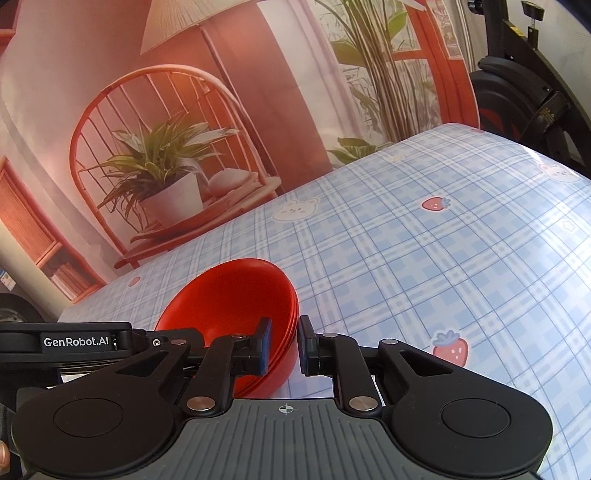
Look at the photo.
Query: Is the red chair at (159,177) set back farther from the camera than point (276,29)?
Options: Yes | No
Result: Yes
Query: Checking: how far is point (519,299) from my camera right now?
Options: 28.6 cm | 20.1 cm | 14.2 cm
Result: 14.2 cm
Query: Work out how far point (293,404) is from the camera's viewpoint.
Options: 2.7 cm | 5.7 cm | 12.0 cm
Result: 5.7 cm
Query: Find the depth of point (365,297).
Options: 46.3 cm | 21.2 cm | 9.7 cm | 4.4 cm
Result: 21.2 cm
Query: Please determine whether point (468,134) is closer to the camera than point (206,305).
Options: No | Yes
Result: No
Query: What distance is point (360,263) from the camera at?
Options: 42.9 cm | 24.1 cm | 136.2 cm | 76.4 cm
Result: 24.1 cm
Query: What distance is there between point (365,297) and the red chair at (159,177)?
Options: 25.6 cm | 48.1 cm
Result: 48.1 cm
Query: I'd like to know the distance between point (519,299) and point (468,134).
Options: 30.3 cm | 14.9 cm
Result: 30.3 cm
